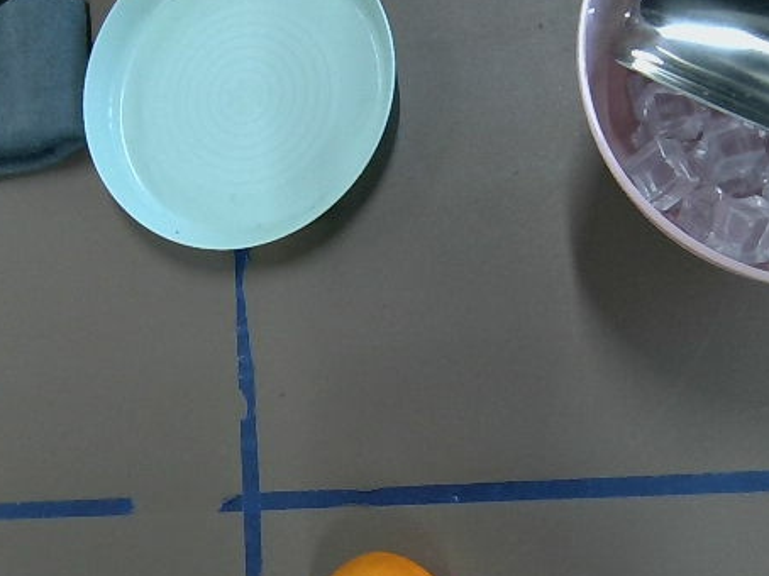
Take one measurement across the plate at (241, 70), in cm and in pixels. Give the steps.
Real size ~ 18.4 cm
Edges: (85, 87), (393, 87)
Size in the image = 393 - 85 = 308 px
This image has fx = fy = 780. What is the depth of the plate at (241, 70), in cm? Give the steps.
Depth = focal length * real size / size in the image = 780 * 18.4 / 308 = 46.6 cm
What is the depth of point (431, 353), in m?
0.418
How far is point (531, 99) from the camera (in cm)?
41.8
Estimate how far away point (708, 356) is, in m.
0.386
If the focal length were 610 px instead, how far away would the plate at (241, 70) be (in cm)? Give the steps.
Depth = focal length * real size / size in the image = 610 * 18.4 / 308 = 36.4 cm
